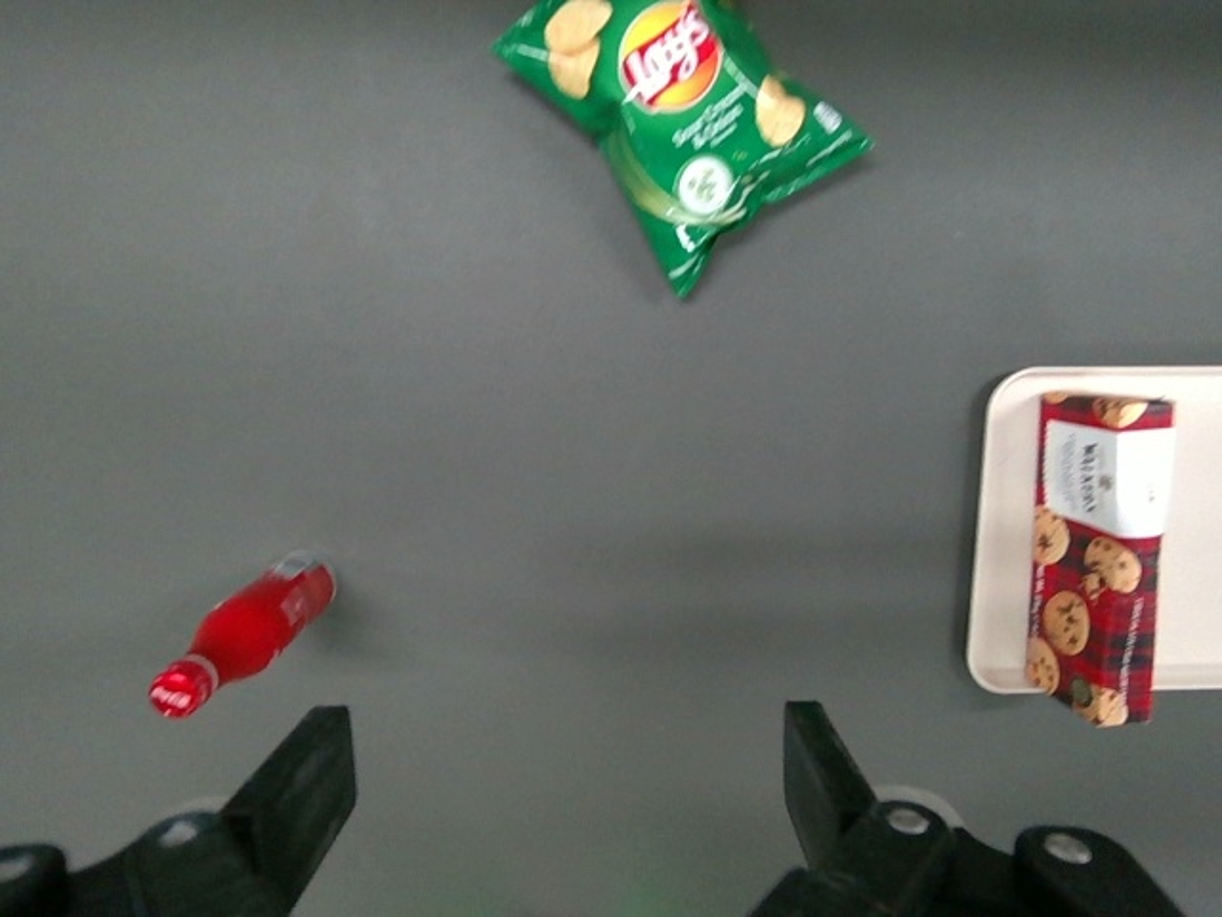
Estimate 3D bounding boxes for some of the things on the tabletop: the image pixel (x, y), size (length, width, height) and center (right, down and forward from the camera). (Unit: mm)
- red soda bottle: [249, 629], [46, 40, 183], [-228, 102, 482] mm

